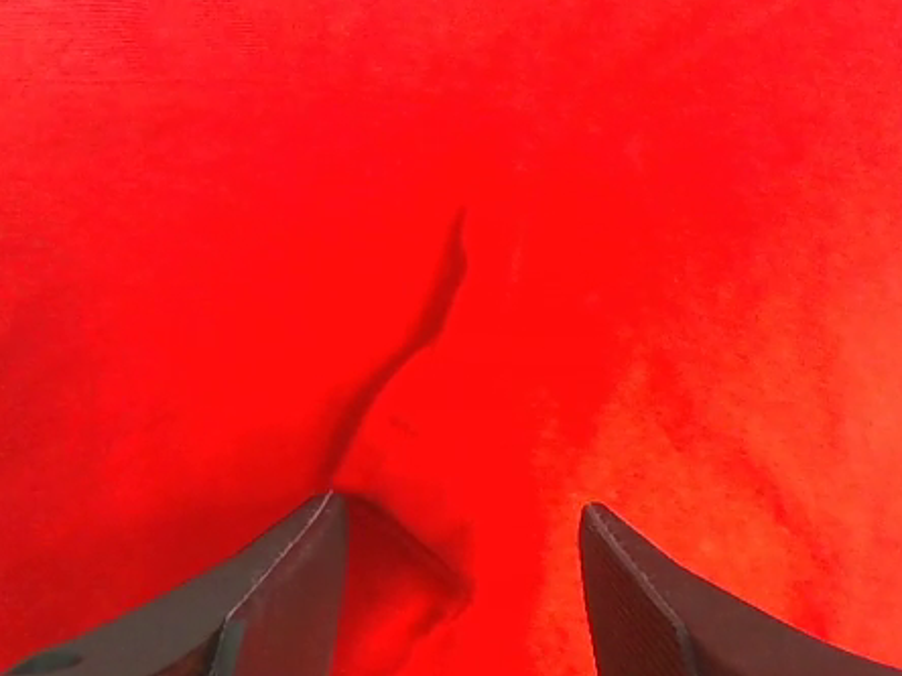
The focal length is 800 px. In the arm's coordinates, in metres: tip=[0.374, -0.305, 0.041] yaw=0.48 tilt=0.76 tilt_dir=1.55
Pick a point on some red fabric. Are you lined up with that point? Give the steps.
Red fabric: pixel (789, 183)
Where the gripper would land if lowered straight down: (417, 486)
Error right in the image ≈ 0.092 m
Error up in the image ≈ 0.064 m
Image right, in the arm's axes = (cos(yaw), sin(yaw)) = (cos(0.48), sin(0.48)) = (0.887, 0.462)
Image up, in the arm's axes = (-sin(yaw), cos(yaw)) = (-0.462, 0.887)
Move = error right · image right + error up · image up = 0.092 · (0.887, 0.462) + 0.064 · (-0.462, 0.887) = (0.052, 0.099) m
Target = tip + move = (0.374, -0.305) + (0.052, 0.099) = (0.426, -0.206) m
Length of the move = √(0.052² + 0.099²) = 0.112 m
Lined up (within 0.02 m)? 0.112 ≥ 0.02, so no
